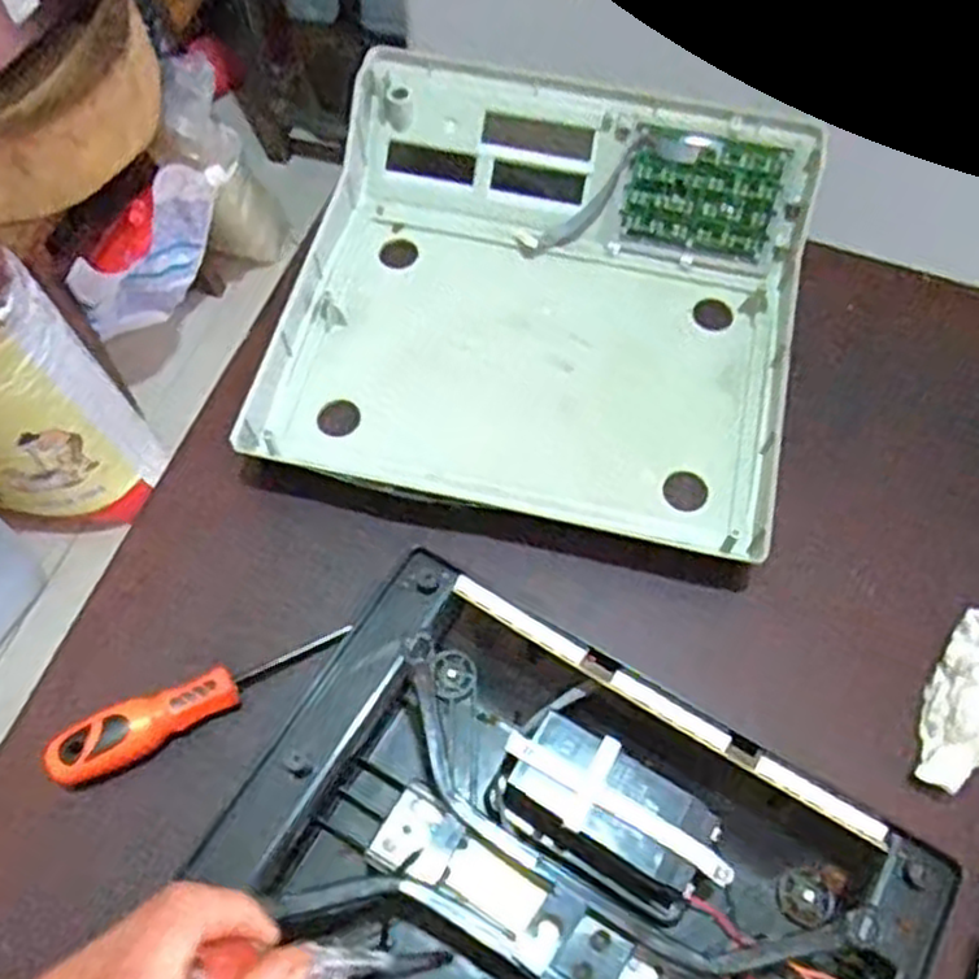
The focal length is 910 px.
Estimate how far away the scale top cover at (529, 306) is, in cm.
64.2
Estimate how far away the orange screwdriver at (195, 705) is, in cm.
52.5
